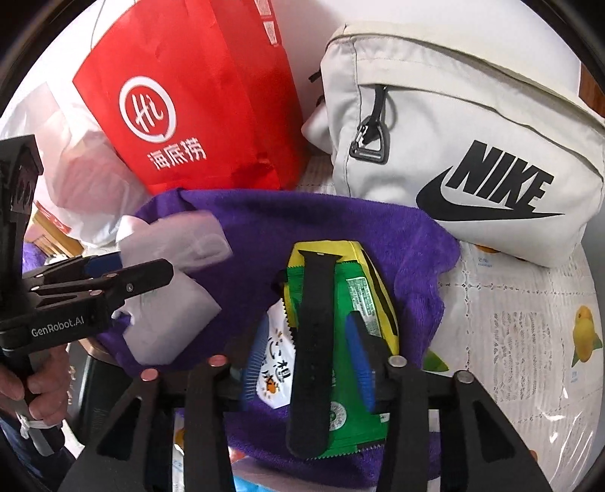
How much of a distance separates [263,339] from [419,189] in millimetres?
152

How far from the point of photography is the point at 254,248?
0.226 meters

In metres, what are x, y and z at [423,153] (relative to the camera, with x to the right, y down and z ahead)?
(0.084, -0.075, 0.141)

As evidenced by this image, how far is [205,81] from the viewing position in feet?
0.440

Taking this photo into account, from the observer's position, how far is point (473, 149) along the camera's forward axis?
120 millimetres

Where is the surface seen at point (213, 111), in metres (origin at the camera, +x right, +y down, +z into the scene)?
(-0.081, -0.125, 0.160)

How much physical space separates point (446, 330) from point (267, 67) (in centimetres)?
27.4

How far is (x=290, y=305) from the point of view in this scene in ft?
0.469

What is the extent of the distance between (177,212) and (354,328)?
0.260 metres

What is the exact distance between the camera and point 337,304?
5.68 inches

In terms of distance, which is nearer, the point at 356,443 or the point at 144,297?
the point at 356,443

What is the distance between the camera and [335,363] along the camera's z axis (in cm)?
11.6

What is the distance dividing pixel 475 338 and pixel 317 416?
137 mm

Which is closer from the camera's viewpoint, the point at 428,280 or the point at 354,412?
the point at 354,412

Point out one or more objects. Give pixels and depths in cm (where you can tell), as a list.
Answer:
- green sachet (345, 299): 14.7 cm
- small white sachet (278, 356): 13.4 cm
- purple towel (303, 216): 21.6 cm
- white mesh drawstring pouch (178, 242)
- red paper bag (197, 98): 14.8 cm
- black watch strap (314, 341): 12.3 cm

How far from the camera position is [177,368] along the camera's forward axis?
0.554 feet

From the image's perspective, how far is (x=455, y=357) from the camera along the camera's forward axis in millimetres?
138

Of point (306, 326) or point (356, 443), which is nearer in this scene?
point (356, 443)
